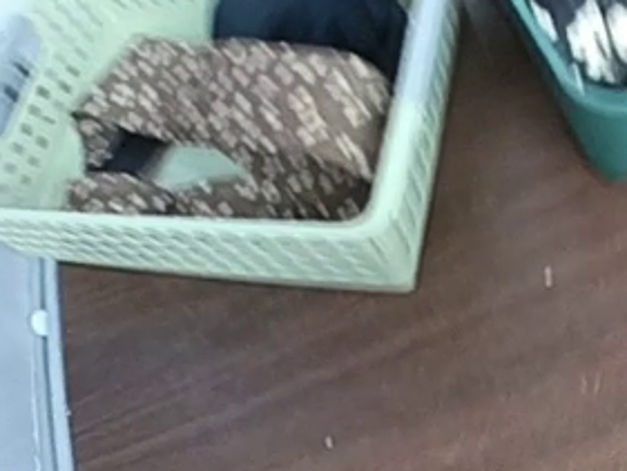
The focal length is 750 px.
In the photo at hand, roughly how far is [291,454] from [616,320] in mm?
167

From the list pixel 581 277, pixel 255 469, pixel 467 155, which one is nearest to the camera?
pixel 581 277

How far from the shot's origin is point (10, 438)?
42.5cm

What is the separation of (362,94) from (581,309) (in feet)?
0.465

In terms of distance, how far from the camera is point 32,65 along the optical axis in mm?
476

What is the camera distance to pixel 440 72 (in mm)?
378

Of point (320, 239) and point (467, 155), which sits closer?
point (320, 239)

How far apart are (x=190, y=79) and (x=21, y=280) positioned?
0.193m

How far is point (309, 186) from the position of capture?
0.397 m

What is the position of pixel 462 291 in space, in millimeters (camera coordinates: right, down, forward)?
(72, 27, 357)

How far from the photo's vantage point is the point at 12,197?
0.466m

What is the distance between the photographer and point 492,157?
15.05 inches

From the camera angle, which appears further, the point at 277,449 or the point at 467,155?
the point at 467,155

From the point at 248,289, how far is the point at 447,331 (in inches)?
4.44

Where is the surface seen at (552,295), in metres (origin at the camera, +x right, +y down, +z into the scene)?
(0.111, 0.029, 0.338)

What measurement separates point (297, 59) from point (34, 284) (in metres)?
0.264

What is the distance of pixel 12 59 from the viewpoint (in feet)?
1.511

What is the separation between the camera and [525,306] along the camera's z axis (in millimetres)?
342

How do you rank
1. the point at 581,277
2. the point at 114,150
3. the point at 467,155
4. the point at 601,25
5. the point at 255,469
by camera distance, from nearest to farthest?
the point at 601,25 < the point at 581,277 < the point at 255,469 < the point at 467,155 < the point at 114,150

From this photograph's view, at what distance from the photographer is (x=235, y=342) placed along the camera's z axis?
394 millimetres

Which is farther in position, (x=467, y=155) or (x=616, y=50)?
(x=467, y=155)

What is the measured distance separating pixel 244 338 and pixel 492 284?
132 mm

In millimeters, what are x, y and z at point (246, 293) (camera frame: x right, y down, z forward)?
(-36, 31, 404)
